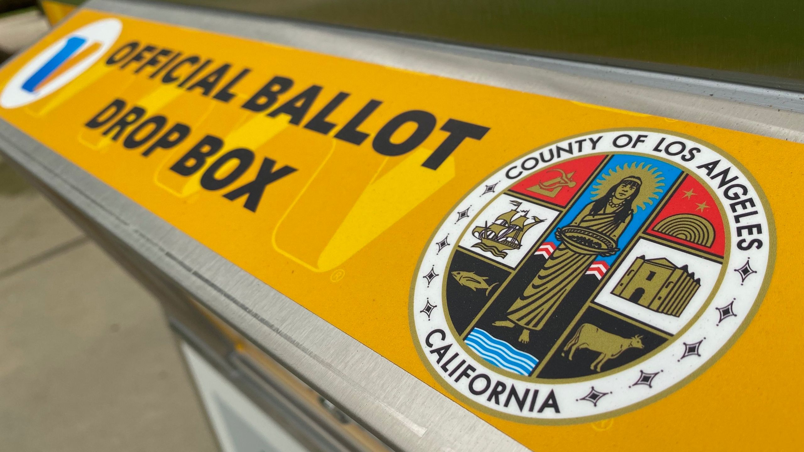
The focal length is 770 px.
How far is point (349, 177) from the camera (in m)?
0.356
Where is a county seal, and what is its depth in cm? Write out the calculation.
Position in the image: (593, 274)
Edge pixels: (420, 348), (764, 200)
Apparent size = sqrt((764 - 420)^2 + (348 - 200)^2) = 374 px
Actual size ≈ 13.5 cm
Distance = focal length * actual size / apparent size = 770 * 13.5 / 374 = 27.8 cm
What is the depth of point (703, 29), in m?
0.333
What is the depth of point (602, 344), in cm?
26.2
